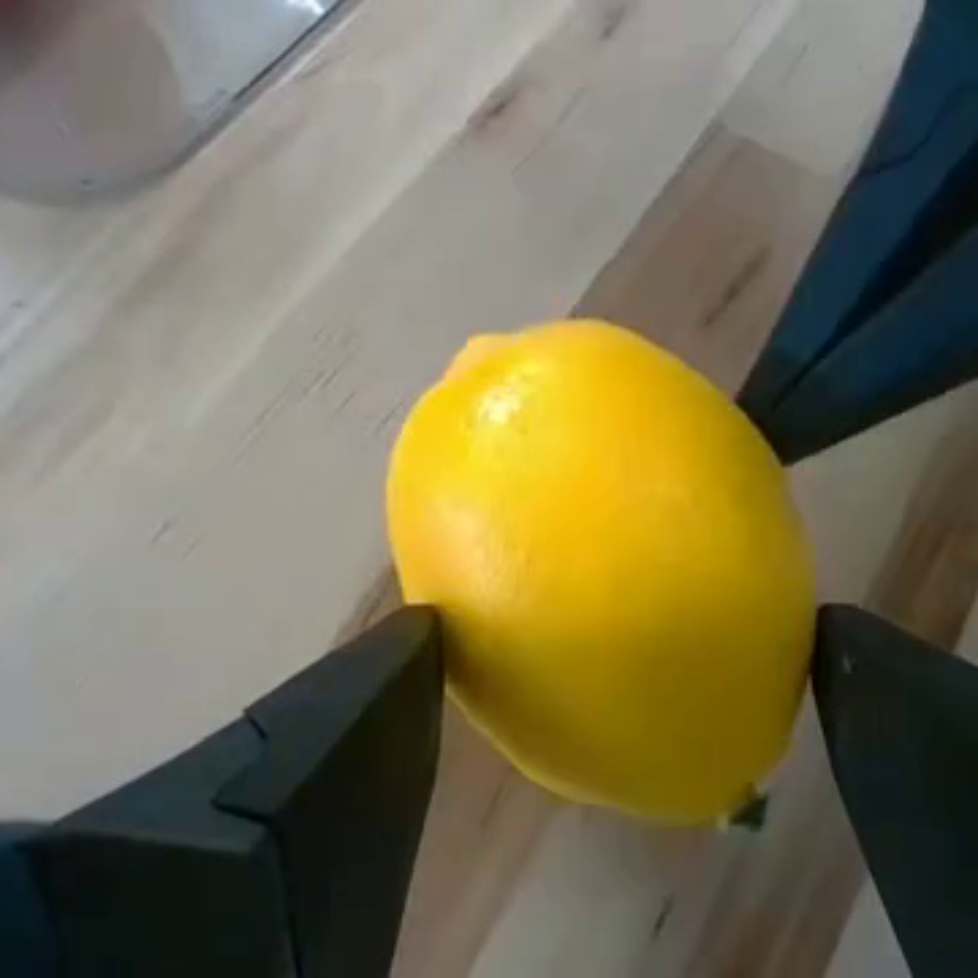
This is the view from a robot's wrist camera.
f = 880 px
To aim straight at the lemon, how far up or down in the tool frame should the gripper travel, in centimeters? A rough figure will do. Format: JSON Positive means down.
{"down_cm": -2}

distance camera the lemon
In centimeters, please. A rough figure will do. Format: JSON
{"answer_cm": 10}

